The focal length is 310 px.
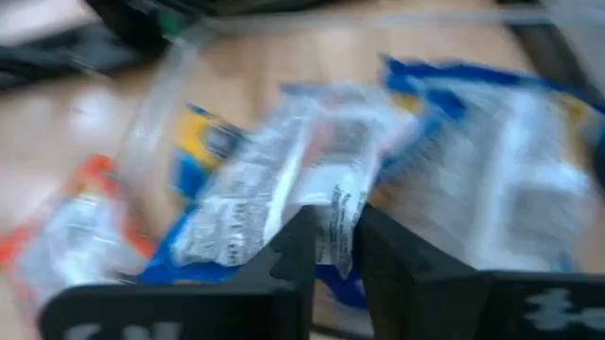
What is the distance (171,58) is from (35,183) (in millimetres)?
197

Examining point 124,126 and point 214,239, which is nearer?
point 214,239

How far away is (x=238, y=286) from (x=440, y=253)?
0.051 meters

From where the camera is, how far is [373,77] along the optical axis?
276 millimetres

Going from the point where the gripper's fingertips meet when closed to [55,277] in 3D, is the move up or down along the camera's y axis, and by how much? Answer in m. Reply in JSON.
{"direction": "down", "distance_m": 0.058}

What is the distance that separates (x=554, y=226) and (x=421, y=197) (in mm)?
55

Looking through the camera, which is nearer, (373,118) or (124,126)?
(373,118)

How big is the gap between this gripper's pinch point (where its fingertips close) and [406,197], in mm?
46

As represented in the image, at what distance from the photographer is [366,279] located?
88mm

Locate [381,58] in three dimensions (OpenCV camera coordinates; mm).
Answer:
(73, -105, 284)

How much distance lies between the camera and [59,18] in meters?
0.449

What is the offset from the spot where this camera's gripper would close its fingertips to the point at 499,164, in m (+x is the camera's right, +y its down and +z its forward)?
(0.076, -0.021, 0.025)

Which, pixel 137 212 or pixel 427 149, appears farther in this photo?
pixel 137 212

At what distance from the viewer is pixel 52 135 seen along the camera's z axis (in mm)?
347

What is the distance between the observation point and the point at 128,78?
0.358m

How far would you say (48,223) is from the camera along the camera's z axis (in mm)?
250

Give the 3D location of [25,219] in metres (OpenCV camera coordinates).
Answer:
(-0.277, 0.049, 0.303)

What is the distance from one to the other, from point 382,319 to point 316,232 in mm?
29

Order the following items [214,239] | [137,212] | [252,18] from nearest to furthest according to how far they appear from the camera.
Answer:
1. [214,239]
2. [137,212]
3. [252,18]

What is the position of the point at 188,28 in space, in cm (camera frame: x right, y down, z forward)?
(-12.7, -15.9, 34.0)

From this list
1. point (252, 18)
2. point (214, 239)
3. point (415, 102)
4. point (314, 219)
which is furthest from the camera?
point (252, 18)

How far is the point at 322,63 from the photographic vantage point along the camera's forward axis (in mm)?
297

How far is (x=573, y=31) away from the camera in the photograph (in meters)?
0.246

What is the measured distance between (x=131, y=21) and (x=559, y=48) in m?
0.398

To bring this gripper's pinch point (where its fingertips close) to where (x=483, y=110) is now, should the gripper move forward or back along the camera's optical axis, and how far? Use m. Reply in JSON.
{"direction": "forward", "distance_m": 0.040}

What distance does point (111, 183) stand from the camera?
0.278 meters

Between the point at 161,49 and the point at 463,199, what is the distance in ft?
1.125
